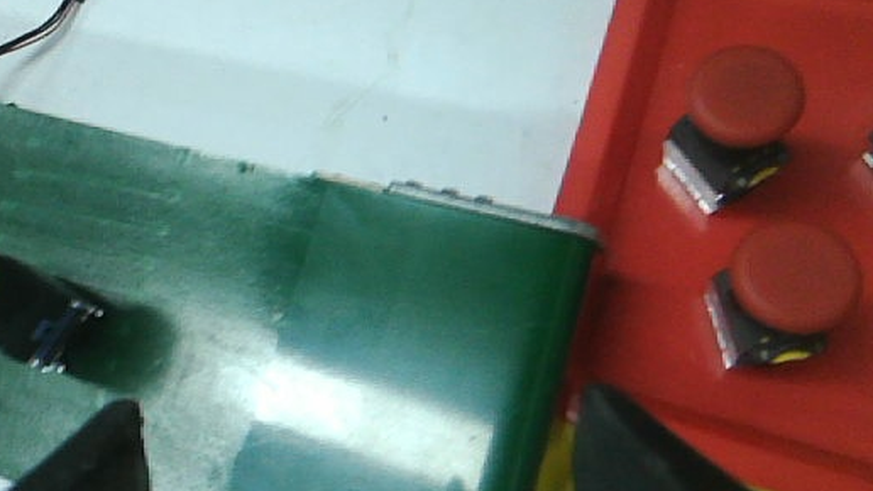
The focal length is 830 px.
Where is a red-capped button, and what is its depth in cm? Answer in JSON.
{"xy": [745, 87], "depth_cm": 29.1}
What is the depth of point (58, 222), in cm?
34.6
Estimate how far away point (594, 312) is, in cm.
35.1
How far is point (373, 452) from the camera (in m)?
0.290
